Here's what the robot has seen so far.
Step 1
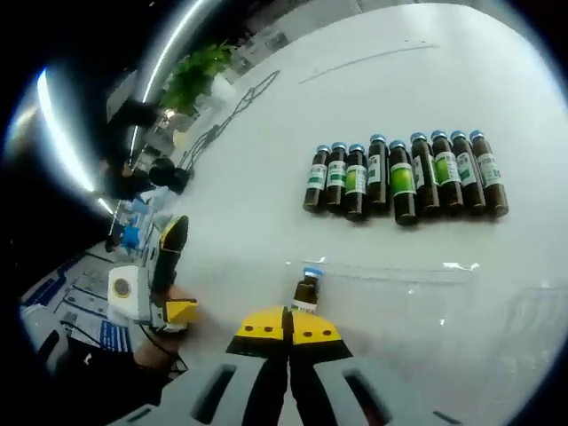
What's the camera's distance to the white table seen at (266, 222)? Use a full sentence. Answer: As far as I can tell, the white table seen at (266, 222) is 210 mm from the camera.
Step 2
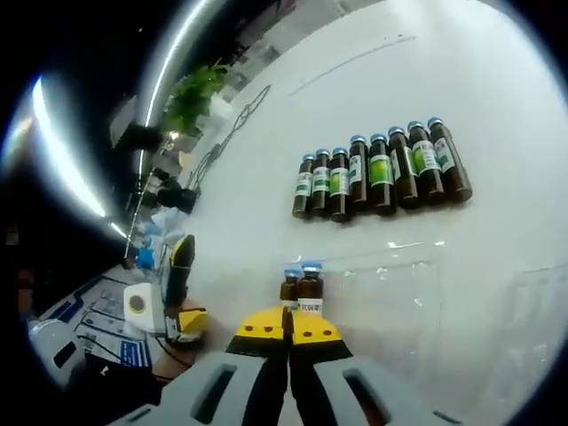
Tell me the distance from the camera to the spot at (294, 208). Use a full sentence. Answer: From where the picture was taken, the spot at (294, 208) is about 173 mm away.
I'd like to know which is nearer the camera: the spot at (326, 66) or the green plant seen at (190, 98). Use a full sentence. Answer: Weighing the spot at (326, 66) against the green plant seen at (190, 98) for camera distance, the nearer is the spot at (326, 66).
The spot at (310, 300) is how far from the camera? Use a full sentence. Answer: The distance between the lens and the spot at (310, 300) is 121 mm.
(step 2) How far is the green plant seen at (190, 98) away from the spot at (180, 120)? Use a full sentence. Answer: The actual distance between the green plant seen at (190, 98) and the spot at (180, 120) is close to 100 mm.
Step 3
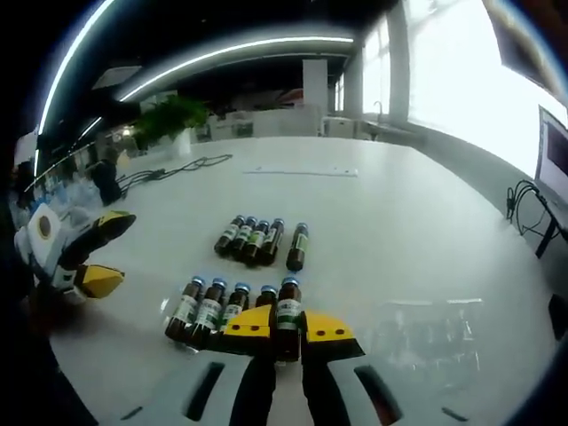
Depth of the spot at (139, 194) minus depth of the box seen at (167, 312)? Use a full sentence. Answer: Along the optical axis, the spot at (139, 194) is offset behind the box seen at (167, 312) by 253 mm.
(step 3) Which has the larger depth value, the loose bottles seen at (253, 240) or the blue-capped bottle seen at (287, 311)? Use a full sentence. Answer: Between the blue-capped bottle seen at (287, 311) and the loose bottles seen at (253, 240), the one that lies farther from the camera is the loose bottles.
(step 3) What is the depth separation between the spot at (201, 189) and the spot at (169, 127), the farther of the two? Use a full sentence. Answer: From the camera, the spot at (169, 127) is more distant than the spot at (201, 189) by 223 mm.
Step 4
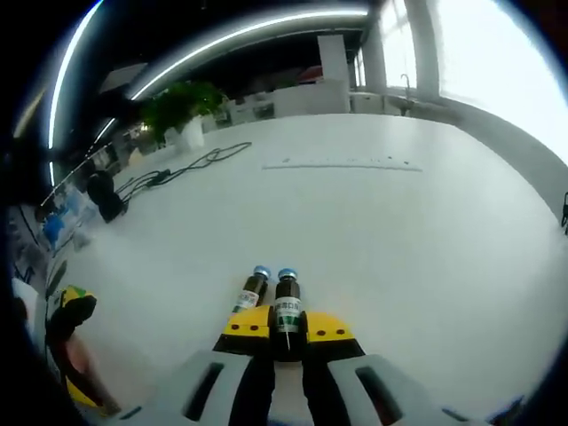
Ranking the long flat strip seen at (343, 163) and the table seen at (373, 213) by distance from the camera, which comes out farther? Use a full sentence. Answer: For the long flat strip seen at (343, 163) versus the table seen at (373, 213), the deeper object is the long flat strip.
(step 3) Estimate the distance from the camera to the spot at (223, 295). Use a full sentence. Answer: The camera's distance to the spot at (223, 295) comes out to 153 mm.
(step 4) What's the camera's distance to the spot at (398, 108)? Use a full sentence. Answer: The range from the camera to the spot at (398, 108) is 1545 mm.
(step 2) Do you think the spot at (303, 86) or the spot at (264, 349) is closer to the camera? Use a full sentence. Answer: Of the spot at (264, 349) and the spot at (303, 86), the one nearer the lens is the spot at (264, 349).
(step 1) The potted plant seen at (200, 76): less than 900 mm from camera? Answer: yes
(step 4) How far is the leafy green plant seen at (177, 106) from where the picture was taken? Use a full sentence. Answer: Looking through the camera, the leafy green plant seen at (177, 106) is about 488 mm away.
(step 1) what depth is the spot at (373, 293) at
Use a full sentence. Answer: The spot at (373, 293) lies at roughly 116 mm from the camera.
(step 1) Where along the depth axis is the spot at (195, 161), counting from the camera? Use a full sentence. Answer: The picture puts the spot at (195, 161) at a depth of 545 mm.
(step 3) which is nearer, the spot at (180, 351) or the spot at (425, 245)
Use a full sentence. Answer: Comparing the spot at (180, 351) with the spot at (425, 245), the nearer to the camera is the spot at (180, 351).
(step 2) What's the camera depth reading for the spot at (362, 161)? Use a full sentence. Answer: The distance from the camera to the spot at (362, 161) is 135 mm.
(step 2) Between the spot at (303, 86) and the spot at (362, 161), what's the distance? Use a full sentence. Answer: The real-world distance between the spot at (303, 86) and the spot at (362, 161) is approximately 273 mm.
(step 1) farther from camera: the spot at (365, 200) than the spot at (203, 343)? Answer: no
